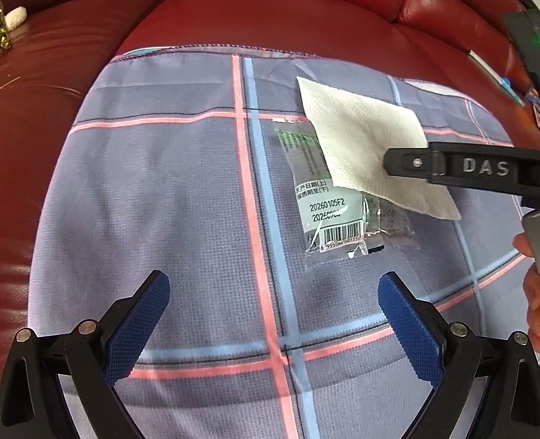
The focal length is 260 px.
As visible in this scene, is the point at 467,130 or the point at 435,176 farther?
the point at 467,130

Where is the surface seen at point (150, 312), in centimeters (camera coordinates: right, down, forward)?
(-4.7, 3.7, 9.0)

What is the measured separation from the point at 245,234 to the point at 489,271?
8.67 inches

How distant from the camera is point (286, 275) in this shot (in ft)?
0.467

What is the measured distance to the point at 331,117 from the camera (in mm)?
186

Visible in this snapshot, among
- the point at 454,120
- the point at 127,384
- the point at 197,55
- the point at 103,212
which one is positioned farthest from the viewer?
the point at 454,120

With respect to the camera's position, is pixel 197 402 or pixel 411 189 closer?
pixel 197 402

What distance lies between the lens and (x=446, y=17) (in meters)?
0.528

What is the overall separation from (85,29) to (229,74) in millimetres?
354

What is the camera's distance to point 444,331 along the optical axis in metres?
0.065

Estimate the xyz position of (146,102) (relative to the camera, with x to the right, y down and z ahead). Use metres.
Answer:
(-0.096, -0.089, 0.170)

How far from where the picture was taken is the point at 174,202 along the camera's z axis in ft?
0.480

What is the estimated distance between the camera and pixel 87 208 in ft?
0.432

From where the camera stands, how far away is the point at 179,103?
0.175 m

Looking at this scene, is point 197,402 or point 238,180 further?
point 238,180

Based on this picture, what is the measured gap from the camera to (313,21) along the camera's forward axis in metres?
0.392

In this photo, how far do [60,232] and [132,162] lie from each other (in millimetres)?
67

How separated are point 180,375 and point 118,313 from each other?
60mm

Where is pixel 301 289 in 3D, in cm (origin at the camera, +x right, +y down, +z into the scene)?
(1.7, 3.9, 14.1)

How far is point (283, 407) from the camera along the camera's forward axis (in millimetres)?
112

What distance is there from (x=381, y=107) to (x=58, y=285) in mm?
293

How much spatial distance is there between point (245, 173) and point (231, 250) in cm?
5.1

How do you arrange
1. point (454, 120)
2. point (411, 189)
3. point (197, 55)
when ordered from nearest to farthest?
point (411, 189), point (197, 55), point (454, 120)
